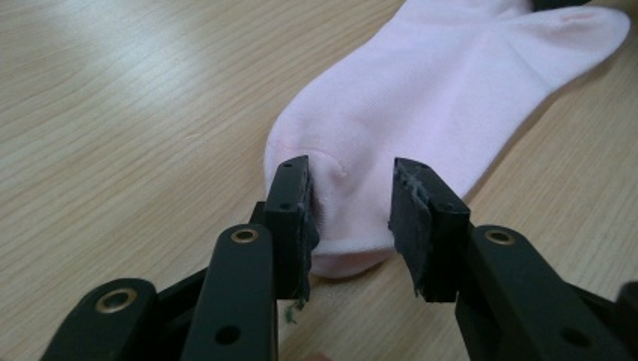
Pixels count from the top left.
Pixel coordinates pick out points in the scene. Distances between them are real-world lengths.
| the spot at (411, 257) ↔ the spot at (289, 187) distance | 3.5 cm |
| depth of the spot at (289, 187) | 8.1 cm |
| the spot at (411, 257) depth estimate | 8.2 cm |
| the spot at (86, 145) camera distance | 13.1 cm |
